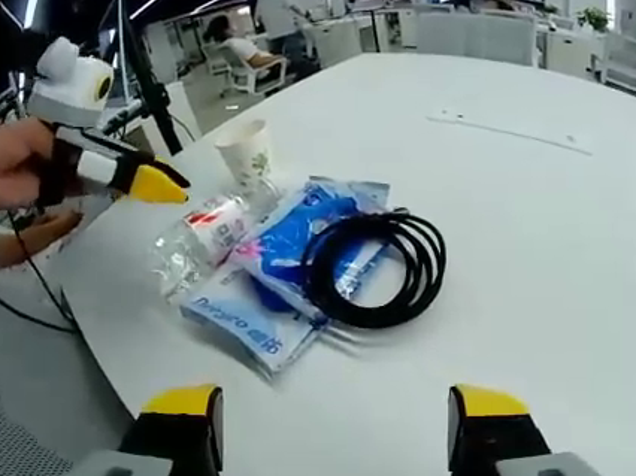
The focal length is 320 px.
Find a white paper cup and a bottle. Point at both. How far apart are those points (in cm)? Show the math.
White paper cup: at (244, 146), depth ≈ 34.5 cm
Bottle: at (187, 251), depth ≈ 28.6 cm
Gap in the image plane ≈ 12.7 cm
Depth gap = 34.5 - 28.6 = 5.9 cm
Total distance = sqrt(gap in the image plane^2 + depth gap^2) = sqrt(12.7^2 + 5.9^2) = 14.0 cm
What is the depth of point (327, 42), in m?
3.02
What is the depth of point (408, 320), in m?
0.21
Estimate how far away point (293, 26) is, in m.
2.90
